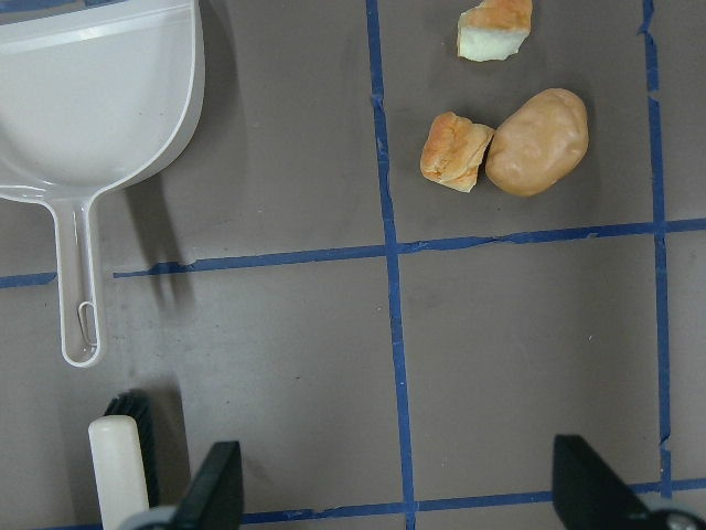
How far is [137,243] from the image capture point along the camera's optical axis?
45.7 cm

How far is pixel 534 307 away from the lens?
1.500 feet

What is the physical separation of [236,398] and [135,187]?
0.209 metres

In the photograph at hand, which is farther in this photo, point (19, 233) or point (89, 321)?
point (19, 233)

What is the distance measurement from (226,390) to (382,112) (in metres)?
0.284

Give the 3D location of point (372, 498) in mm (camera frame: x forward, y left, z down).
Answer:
(473, -16, 215)

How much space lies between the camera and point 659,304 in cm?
45.6

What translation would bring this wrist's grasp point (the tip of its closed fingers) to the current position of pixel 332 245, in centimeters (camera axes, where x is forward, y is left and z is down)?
(29.5, 3.2, -7.5)

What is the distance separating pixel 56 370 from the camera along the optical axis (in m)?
0.467

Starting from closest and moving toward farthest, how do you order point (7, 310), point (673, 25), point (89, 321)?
1. point (89, 321)
2. point (673, 25)
3. point (7, 310)

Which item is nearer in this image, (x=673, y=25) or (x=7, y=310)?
(x=673, y=25)

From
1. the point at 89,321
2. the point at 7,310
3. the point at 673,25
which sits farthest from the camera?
the point at 7,310

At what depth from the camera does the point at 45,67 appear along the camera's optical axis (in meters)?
0.442

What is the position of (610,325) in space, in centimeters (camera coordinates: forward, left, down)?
(45.8, -22.8, 5.4)

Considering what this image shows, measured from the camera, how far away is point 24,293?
0.462 metres

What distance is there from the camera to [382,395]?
1.526 feet

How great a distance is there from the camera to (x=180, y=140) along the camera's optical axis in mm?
420

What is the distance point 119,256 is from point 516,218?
35.4 cm

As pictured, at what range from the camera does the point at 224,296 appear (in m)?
0.460

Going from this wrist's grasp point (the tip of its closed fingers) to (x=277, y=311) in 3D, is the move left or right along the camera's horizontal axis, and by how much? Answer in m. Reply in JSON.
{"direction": "left", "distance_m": 0.082}

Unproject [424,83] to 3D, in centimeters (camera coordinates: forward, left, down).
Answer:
(44.2, -5.9, -15.6)

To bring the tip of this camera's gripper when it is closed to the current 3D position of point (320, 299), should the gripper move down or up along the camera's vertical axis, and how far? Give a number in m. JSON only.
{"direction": "up", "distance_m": 0.027}

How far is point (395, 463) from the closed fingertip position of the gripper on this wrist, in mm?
335

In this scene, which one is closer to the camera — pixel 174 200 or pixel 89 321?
pixel 89 321

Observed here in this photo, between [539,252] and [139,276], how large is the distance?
1.170 feet

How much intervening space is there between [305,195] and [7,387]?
326 millimetres

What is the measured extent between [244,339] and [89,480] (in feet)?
0.651
